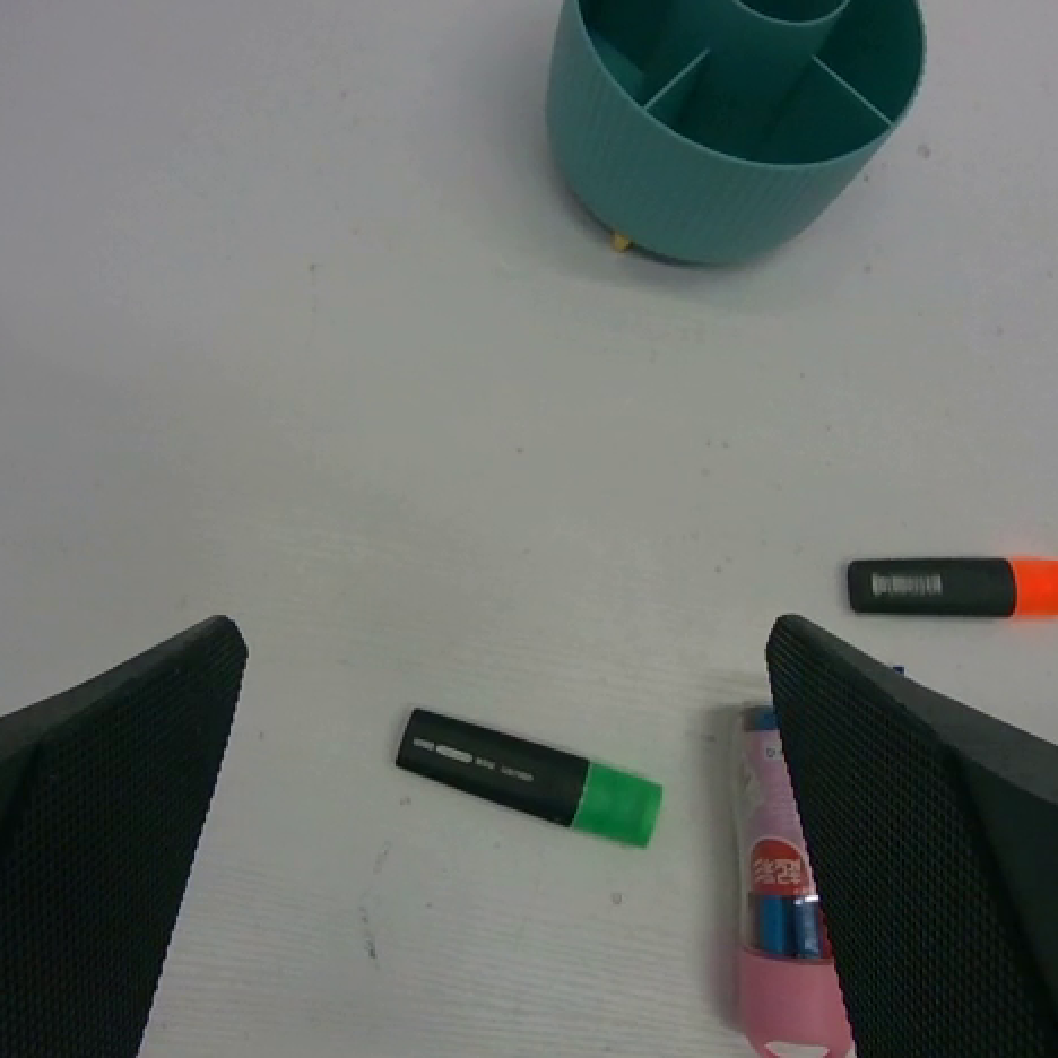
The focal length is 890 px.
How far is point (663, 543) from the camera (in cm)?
38.8
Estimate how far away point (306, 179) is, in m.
0.403
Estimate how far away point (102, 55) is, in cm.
40.2
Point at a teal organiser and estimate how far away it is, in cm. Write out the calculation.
Location: (717, 107)
Endpoints: (548, 123), (896, 123)
Size in the image = 896 - 548 = 348 px
Real size ≈ 14.2 cm
Depth = focal length × real size / size in the image = 890 × 14.2 / 348 = 36.3 cm
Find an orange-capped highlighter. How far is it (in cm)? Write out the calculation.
Location: (887, 586)
Endpoints: (963, 559), (963, 616)
Size in the image = 616 - 559 = 57 px
Real size ≈ 2.5 cm
Depth = focal length × real size / size in the image = 890 × 2.5 / 57 = 39.0 cm
